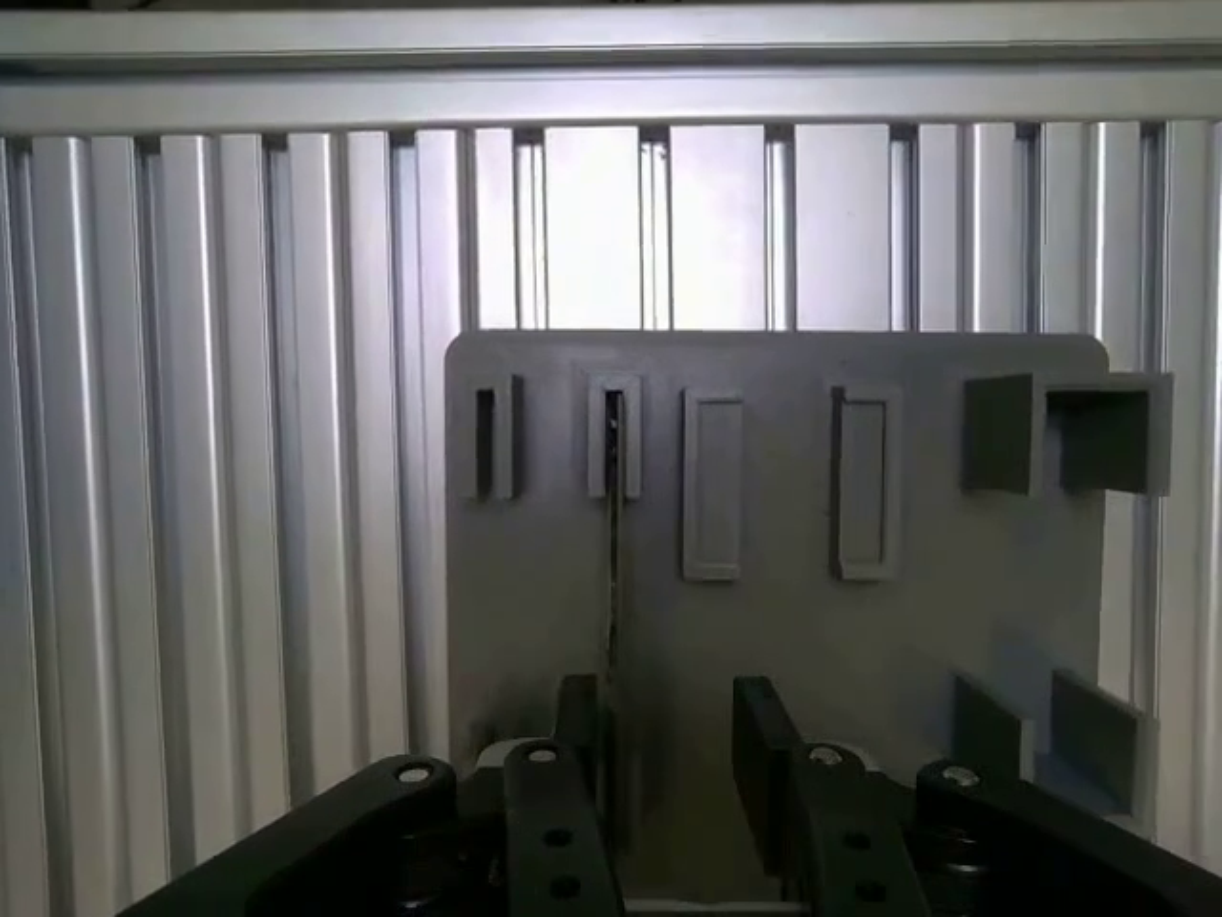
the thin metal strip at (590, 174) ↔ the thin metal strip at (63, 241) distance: 6.6 inches
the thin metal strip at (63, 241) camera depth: 9.3 inches
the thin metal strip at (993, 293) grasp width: 0.7 inches
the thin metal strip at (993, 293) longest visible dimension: 2.6 inches
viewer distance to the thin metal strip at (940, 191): 9.4 inches
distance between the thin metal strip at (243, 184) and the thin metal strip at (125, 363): 2.7 inches
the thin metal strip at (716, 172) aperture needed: 1.1 inches
